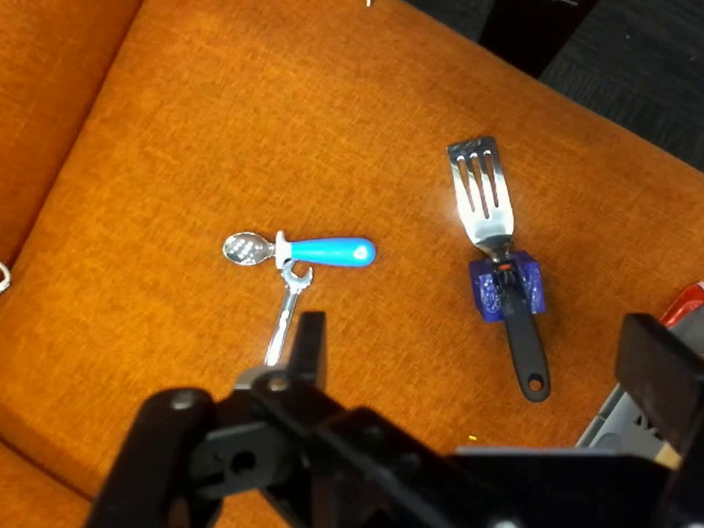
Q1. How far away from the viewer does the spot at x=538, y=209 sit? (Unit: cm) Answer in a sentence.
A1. From the lens, the spot at x=538, y=209 is about 47.6 cm away.

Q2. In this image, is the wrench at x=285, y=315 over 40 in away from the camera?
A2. no

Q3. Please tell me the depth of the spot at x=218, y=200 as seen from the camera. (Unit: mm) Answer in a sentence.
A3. The z-distance from the camera to the spot at x=218, y=200 is 494 mm.

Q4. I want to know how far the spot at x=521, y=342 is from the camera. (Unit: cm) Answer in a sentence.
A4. The distance from the camera to the spot at x=521, y=342 is 41.5 cm.

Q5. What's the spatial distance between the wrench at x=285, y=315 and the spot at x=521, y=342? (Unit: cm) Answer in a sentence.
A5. The Euclidean distance from the wrench at x=285, y=315 to the spot at x=521, y=342 measures 20.6 cm.

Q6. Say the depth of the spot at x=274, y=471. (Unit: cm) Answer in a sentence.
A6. From where the picture was taken, the spot at x=274, y=471 is about 11.7 cm away.

